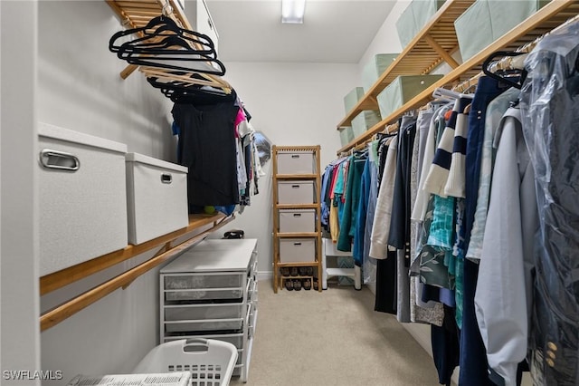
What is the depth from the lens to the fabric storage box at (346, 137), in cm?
287.7
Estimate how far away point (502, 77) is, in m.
0.736
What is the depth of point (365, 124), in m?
2.225
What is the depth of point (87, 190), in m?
0.489
